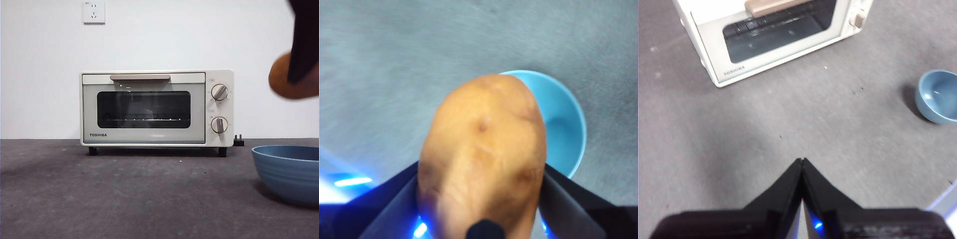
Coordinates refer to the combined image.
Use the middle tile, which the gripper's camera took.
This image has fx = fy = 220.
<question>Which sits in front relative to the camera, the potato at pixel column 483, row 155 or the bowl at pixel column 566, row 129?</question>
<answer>The potato</answer>
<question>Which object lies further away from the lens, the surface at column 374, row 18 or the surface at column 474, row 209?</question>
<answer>The surface at column 374, row 18</answer>
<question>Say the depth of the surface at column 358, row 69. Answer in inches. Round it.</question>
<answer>~11 inches</answer>
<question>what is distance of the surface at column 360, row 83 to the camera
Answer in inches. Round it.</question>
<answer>~11 inches</answer>
